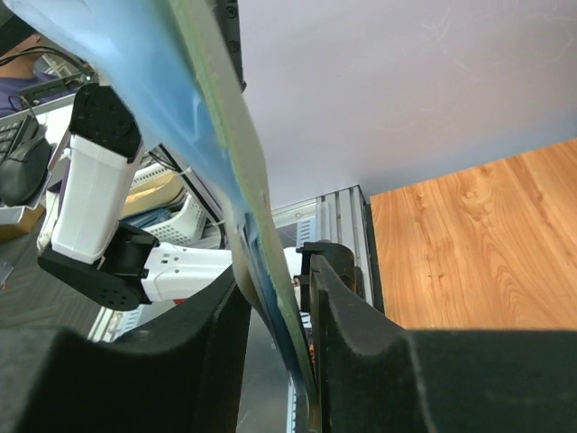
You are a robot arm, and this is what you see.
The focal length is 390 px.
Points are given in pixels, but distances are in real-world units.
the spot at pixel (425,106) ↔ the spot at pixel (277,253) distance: 62.1 centimetres
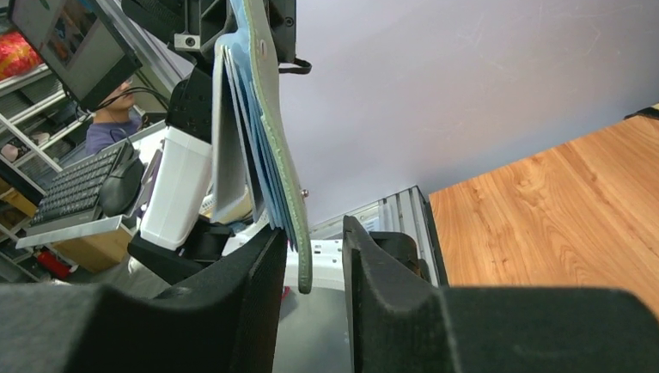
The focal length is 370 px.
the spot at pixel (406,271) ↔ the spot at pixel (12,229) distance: 512.4 centimetres
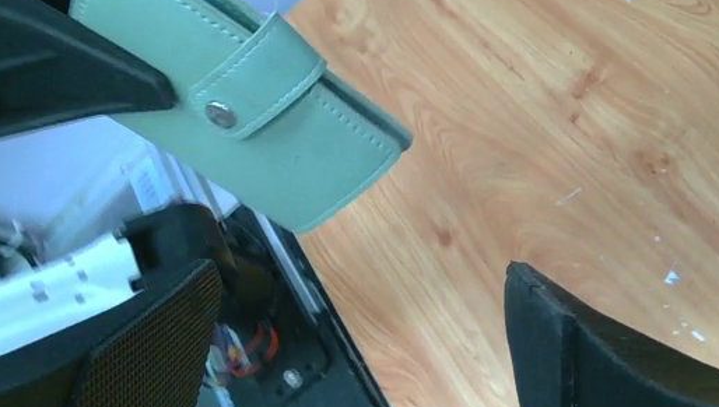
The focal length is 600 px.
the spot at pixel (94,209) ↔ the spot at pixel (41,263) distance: 10.5 centimetres
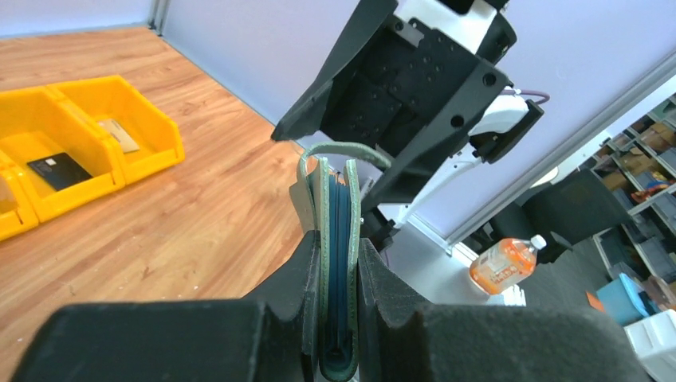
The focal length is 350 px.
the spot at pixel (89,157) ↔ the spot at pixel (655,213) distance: 551.4 centimetres
